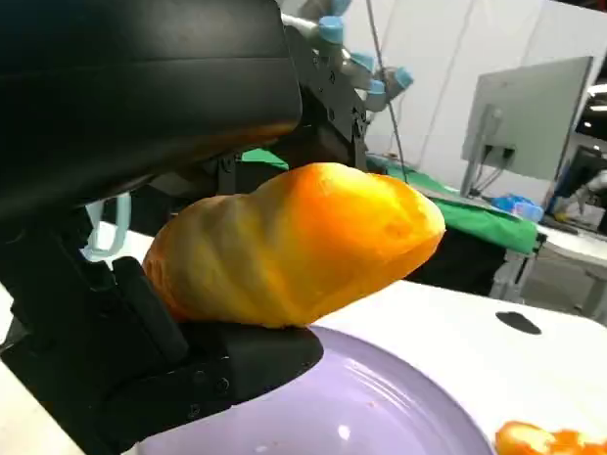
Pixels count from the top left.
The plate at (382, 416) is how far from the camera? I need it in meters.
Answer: approx. 0.253 m
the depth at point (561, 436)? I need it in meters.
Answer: approx. 0.234 m
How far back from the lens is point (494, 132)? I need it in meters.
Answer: approx. 1.334 m
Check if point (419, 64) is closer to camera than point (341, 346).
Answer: no
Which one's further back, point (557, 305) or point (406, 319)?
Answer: point (557, 305)
